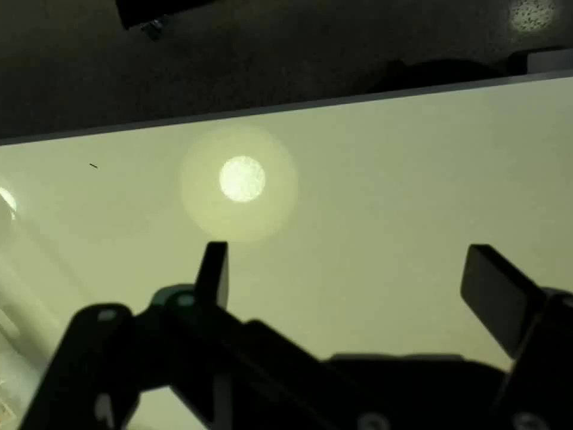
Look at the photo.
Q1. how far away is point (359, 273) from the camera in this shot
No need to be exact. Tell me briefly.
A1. It's roughly 52 centimetres from the lens.

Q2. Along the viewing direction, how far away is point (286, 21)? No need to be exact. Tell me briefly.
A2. About 116 centimetres from the camera.

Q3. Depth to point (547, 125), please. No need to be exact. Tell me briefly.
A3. 45 centimetres or so.

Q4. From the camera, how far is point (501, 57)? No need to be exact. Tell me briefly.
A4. It's about 115 centimetres away.

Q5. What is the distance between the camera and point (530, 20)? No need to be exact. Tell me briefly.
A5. Roughly 112 centimetres from the viewpoint.

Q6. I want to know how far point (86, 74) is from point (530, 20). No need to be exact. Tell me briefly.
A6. The distance is about 119 centimetres.

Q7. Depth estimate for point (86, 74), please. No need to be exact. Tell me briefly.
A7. Its depth is about 124 centimetres.

